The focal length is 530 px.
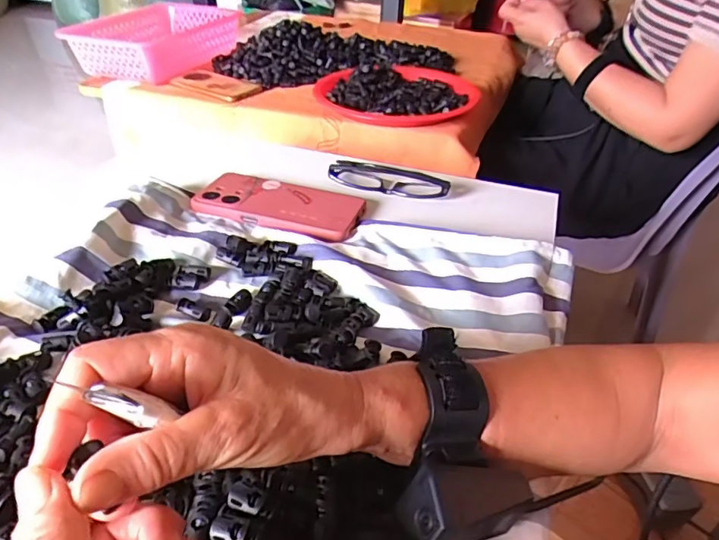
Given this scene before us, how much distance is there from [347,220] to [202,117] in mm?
452

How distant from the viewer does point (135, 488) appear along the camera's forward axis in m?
0.191

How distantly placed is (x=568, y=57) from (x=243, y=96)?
518mm

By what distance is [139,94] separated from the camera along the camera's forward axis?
90.3 cm

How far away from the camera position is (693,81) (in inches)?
29.06

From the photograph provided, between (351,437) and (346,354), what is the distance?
12.8cm

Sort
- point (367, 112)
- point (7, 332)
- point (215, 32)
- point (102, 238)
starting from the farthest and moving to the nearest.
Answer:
1. point (215, 32)
2. point (367, 112)
3. point (102, 238)
4. point (7, 332)

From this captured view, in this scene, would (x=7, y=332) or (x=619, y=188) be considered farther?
(x=619, y=188)

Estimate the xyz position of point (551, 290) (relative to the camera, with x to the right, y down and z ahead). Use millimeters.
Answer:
(163, 17, 452)

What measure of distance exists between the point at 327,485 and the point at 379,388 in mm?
69

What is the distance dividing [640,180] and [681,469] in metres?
0.618

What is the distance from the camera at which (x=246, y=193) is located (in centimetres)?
56.1

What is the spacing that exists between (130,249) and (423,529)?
35.9cm

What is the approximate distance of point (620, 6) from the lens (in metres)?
1.012

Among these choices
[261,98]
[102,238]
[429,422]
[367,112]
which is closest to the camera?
[429,422]

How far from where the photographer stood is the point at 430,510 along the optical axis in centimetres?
24.0

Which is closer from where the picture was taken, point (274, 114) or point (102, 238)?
point (102, 238)

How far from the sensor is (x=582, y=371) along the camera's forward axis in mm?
312

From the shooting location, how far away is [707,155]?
80.1 centimetres

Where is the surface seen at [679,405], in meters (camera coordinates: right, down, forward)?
(0.182, 0.077, 0.304)

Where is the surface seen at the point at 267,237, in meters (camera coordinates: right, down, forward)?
(-0.087, -0.030, 0.502)

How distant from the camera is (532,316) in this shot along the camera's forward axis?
41.3cm

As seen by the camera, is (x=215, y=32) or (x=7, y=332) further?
(x=215, y=32)
